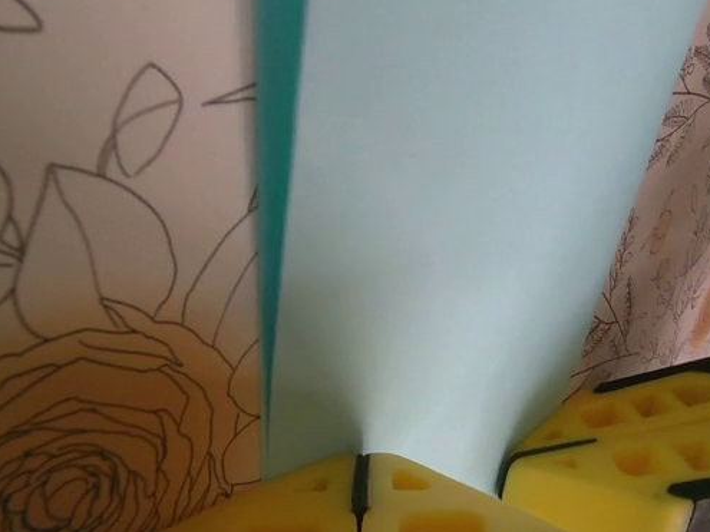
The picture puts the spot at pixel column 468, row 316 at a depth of 10.1 cm.
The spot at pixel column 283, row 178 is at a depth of 6.4 cm.
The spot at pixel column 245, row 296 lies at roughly 6.6 cm from the camera.
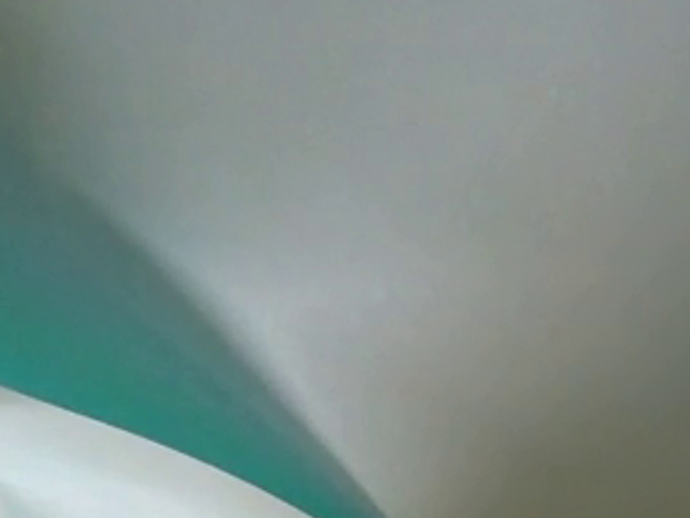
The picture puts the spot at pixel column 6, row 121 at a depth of 9.2 cm.
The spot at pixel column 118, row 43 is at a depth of 8.3 cm.
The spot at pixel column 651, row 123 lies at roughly 6.3 cm from the camera.
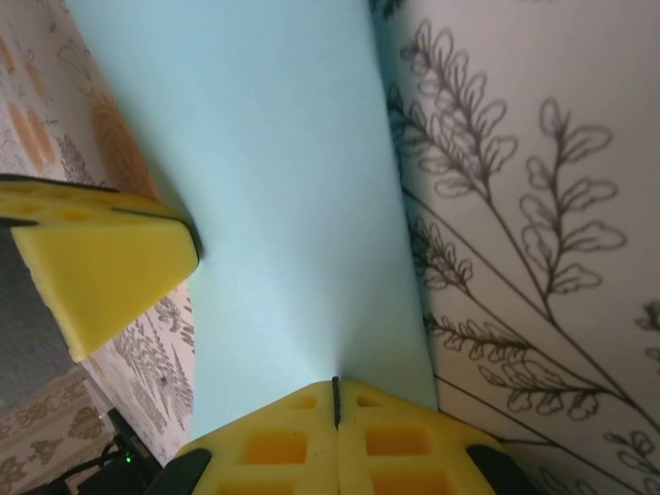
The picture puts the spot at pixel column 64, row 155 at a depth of 18.6 cm.
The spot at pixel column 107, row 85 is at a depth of 11.9 cm.
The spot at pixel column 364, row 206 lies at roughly 6.4 cm from the camera.
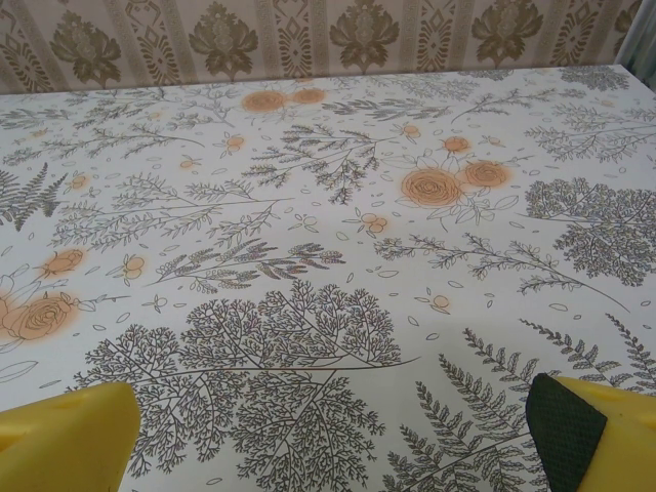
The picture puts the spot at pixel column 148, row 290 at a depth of 22.2 cm.
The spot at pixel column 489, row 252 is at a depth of 23.1 cm.
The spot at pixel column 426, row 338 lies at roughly 19.5 cm from the camera.
